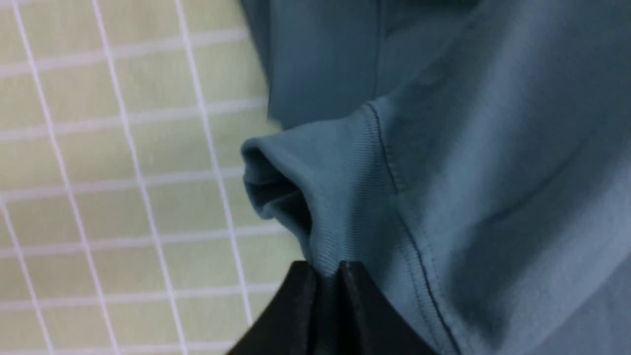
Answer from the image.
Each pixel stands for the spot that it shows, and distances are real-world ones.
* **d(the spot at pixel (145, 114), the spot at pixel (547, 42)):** 20 centimetres
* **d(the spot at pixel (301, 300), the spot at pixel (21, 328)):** 30 centimetres
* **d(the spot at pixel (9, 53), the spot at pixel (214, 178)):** 14 centimetres
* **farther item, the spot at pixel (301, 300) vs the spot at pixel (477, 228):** the spot at pixel (477, 228)
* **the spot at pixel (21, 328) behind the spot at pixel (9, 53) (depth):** 5 centimetres
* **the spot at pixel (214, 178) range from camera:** 26 centimetres
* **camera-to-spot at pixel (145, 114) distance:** 25 centimetres
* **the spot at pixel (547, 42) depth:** 16 centimetres
